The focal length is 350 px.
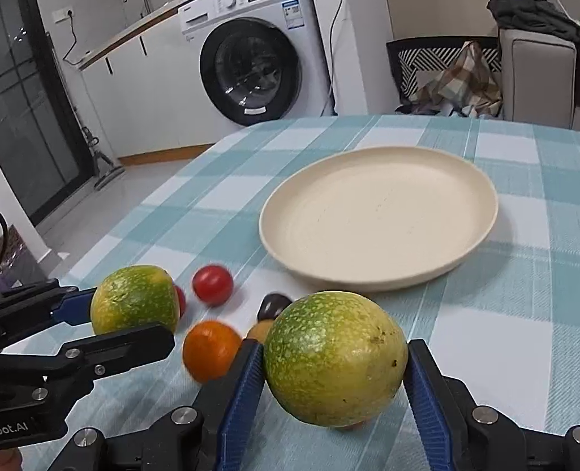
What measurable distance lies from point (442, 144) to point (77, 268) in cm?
48.2

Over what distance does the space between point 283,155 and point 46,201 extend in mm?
2259

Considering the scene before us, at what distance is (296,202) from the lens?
1.086ft

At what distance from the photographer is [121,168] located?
7.556 feet

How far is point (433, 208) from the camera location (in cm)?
27.8

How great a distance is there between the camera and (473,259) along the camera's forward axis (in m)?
0.225

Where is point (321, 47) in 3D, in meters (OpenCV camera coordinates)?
(0.095, -0.701, 1.149)

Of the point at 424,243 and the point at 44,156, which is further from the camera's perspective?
the point at 44,156

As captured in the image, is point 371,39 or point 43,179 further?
point 43,179

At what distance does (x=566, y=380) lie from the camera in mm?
133

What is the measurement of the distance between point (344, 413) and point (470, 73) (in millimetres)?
1574

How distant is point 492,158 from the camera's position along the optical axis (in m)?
0.332

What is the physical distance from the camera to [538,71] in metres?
0.649

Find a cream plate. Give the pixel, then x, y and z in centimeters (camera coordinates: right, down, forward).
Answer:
[379, 219], at (7.6, -1.4, 28.7)

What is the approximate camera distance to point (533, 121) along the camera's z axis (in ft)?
2.451

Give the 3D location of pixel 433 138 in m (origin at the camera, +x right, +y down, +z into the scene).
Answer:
(0.176, -0.126, 0.399)

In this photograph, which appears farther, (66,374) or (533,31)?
(533,31)

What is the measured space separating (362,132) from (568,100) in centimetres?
68.9
